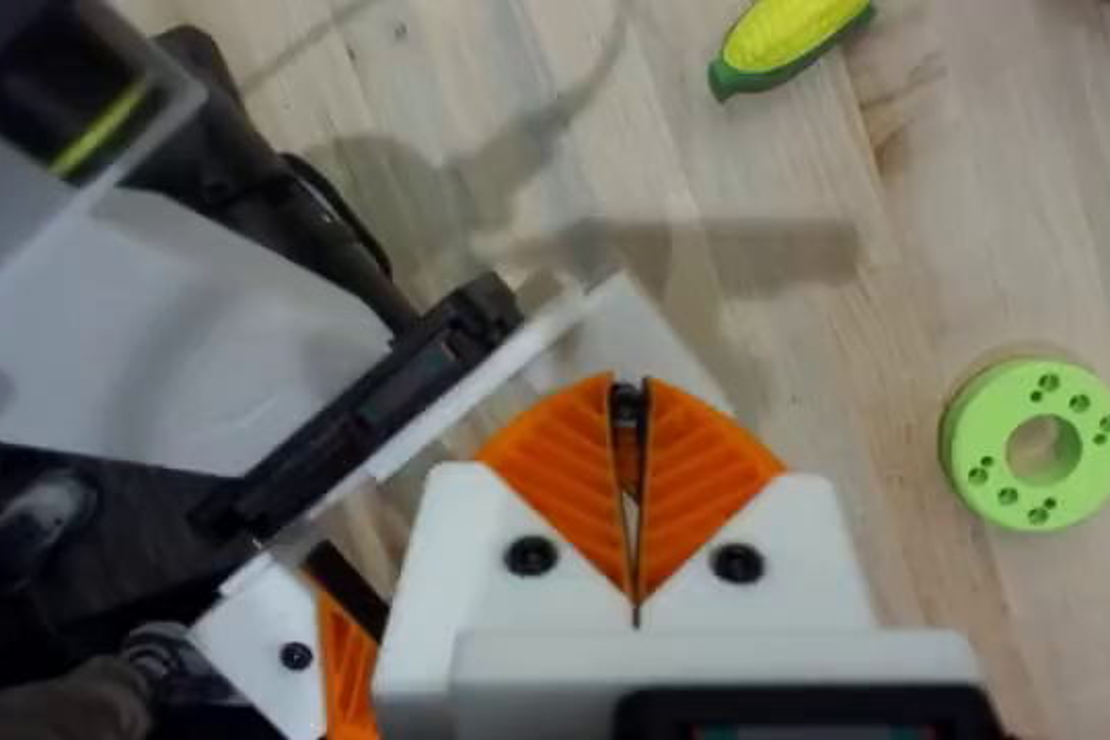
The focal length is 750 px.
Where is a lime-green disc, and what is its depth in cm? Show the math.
Location: (1032, 428)
Edges: (1027, 528), (1041, 360)
Apparent size = √((1041 − 1027)² + (528 − 360)²) = 169 px
Actual size ≈ 8.6 cm
Depth = focal length × actual size ÷ apparent size = 750 × 8.6 ÷ 169 = 38.2 cm
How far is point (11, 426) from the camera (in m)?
0.146
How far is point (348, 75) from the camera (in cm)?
37.2
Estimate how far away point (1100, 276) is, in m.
0.382
